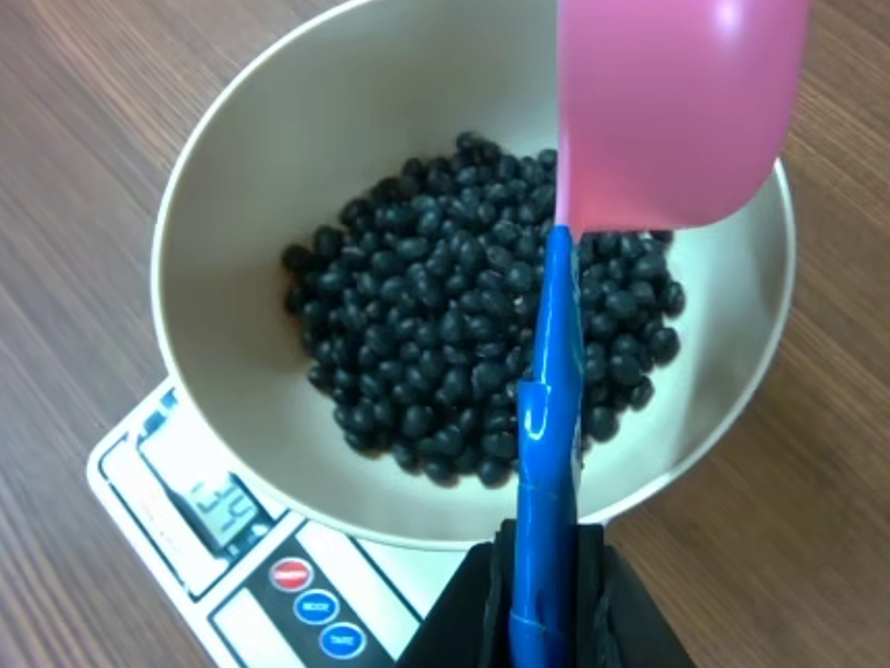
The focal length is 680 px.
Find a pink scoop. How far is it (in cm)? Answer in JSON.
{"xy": [683, 28], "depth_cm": 9.8}
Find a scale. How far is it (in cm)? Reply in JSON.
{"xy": [303, 600], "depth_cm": 22.5}
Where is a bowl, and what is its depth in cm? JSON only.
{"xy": [420, 65], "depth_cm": 22.5}
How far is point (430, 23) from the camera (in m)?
0.21
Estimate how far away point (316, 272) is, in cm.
22.7
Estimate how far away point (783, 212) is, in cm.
17.2
